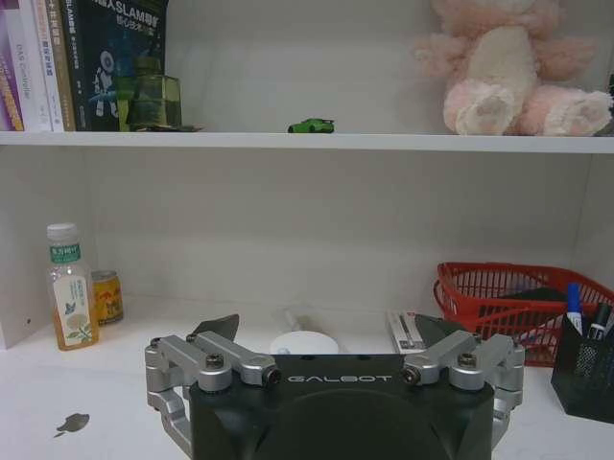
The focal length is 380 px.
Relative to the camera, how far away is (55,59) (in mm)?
539

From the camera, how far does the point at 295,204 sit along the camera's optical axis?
73.3cm

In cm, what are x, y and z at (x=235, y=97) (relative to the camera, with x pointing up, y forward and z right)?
(25.8, 70.2, -13.4)

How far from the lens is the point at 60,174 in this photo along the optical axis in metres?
0.71

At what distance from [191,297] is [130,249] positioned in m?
0.17

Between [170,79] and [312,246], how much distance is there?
385 mm

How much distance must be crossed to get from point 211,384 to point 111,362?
0.55 metres

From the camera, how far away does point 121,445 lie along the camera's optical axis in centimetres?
41.0

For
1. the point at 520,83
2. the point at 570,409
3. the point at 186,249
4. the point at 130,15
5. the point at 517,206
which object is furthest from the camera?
the point at 186,249

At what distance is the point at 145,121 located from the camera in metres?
0.60

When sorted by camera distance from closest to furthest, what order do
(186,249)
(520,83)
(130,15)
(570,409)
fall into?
(570,409)
(520,83)
(130,15)
(186,249)

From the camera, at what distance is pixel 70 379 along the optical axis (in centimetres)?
52.2

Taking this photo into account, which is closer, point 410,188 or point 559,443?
point 559,443

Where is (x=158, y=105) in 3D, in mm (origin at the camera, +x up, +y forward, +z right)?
(204, 593, -235)

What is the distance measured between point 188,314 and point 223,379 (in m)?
0.66

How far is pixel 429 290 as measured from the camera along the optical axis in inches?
29.15

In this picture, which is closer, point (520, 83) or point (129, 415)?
point (129, 415)

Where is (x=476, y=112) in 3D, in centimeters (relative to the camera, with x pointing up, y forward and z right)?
(15.1, 46.2, 20.8)

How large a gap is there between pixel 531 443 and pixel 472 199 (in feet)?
1.31

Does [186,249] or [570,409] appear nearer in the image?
[570,409]

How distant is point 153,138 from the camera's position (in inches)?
19.46

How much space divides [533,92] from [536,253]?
1.034ft

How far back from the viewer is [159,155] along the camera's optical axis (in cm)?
74.6
